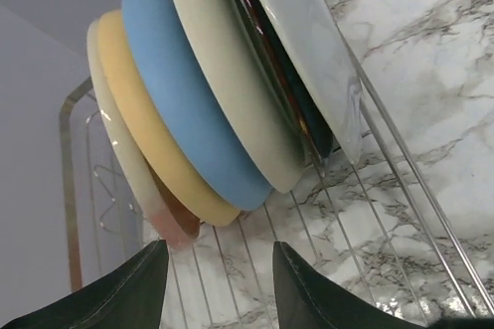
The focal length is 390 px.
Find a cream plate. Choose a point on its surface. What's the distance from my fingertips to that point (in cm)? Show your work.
Where the fingertips would meet: at (219, 251), depth ≈ 14.9 cm
Cream plate: at (204, 1), depth ≈ 22.6 cm
Ahead = object depth - fingertip depth = 22.6 - 14.9 = 7.7 cm
Right of the fingertips ≈ -1.2 cm
Down from the fingertips ≈ -13.6 cm
Distance = √(ahead² + right² + down²) = √(7.7² + (-1.2)² + (-13.6)²) = 15.7 cm
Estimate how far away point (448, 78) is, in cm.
33.3
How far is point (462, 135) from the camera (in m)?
0.315
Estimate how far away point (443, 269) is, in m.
0.299
